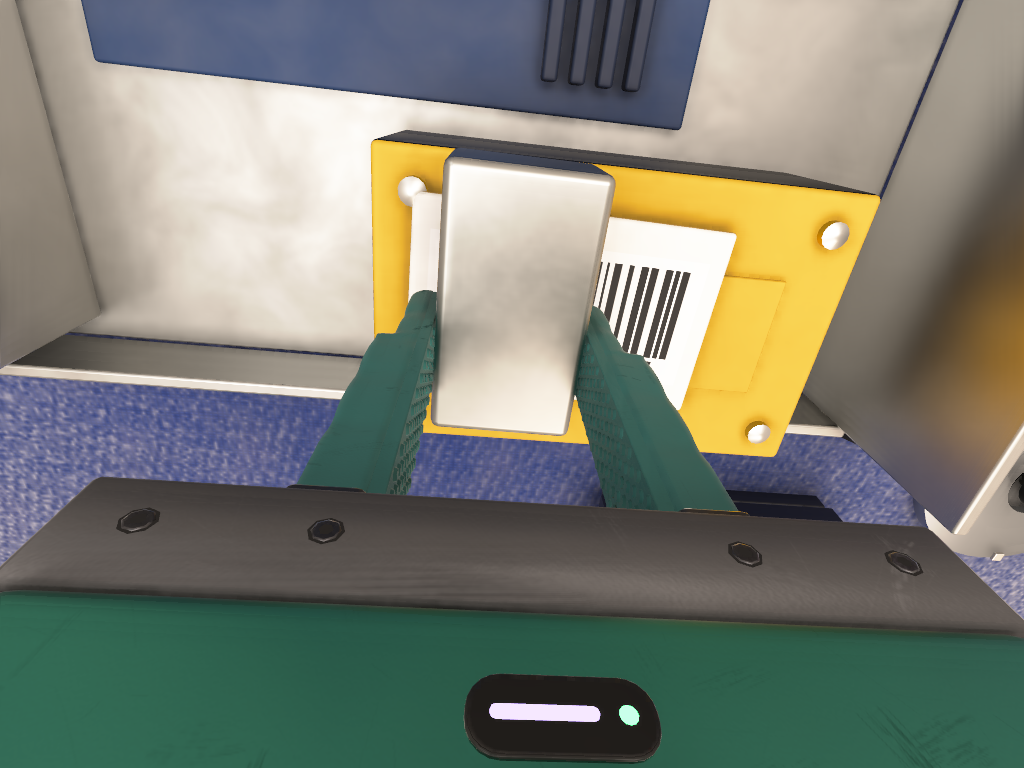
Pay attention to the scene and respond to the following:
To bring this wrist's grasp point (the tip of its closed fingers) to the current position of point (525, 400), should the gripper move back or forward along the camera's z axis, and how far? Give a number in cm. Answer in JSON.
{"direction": "back", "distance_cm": 2.4}

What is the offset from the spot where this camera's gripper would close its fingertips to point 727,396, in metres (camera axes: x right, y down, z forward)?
(0.114, 0.029, 0.065)

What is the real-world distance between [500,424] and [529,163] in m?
0.086

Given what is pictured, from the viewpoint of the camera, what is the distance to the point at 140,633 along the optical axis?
0.054 metres

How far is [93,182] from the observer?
0.967 ft

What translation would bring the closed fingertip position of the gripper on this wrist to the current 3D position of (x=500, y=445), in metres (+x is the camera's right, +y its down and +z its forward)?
(-0.006, 0.070, 0.197)

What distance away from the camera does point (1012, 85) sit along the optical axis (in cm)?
23.7

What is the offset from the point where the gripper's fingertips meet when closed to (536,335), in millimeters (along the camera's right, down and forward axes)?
(10, 7, -36)

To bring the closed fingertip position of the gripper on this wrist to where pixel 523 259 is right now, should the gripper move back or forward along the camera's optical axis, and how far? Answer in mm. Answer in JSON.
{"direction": "back", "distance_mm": 47}

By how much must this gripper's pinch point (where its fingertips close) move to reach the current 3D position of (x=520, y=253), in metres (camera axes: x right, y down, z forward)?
(0.005, -0.017, -0.048)

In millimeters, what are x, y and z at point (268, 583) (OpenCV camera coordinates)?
(-29, 24, 62)

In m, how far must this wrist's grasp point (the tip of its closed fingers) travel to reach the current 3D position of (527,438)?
0.091

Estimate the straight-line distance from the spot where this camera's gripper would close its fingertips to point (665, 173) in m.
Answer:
0.095

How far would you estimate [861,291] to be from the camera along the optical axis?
1.053 ft

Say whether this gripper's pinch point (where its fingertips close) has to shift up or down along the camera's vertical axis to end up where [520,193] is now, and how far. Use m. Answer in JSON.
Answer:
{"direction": "up", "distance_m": 0.032}

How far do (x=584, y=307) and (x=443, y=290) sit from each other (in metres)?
0.045

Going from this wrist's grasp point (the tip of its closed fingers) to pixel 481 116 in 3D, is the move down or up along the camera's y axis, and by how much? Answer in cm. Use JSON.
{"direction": "up", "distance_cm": 12.2}

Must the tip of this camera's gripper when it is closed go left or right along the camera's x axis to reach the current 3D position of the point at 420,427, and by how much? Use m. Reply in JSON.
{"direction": "left", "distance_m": 0.023}

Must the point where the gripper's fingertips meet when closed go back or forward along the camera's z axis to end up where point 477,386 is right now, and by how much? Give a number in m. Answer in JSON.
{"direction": "back", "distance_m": 0.027}

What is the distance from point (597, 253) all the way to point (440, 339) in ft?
0.185
